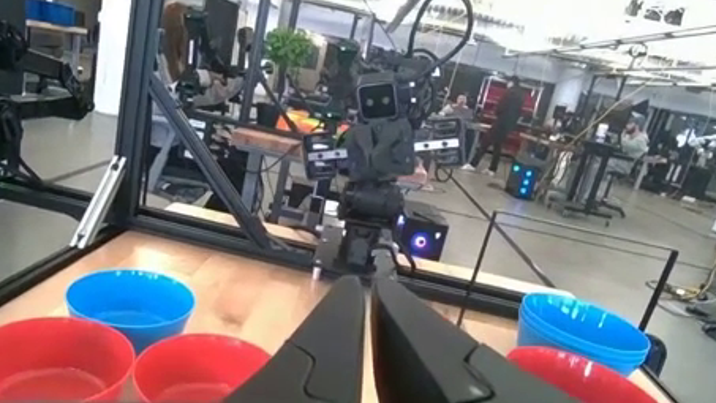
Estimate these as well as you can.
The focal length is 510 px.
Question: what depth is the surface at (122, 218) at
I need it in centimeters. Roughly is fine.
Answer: The depth is 70 centimeters.

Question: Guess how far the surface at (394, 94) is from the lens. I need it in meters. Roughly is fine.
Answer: Roughly 0.65 meters from the viewpoint.

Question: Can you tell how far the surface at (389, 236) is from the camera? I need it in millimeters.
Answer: I'd say 729 millimeters.

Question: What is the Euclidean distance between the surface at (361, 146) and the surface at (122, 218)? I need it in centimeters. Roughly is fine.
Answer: Somewhere around 35 centimeters.

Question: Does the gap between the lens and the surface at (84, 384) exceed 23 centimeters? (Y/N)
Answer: Y

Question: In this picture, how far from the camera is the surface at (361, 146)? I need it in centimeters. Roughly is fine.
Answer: Approximately 65 centimeters.

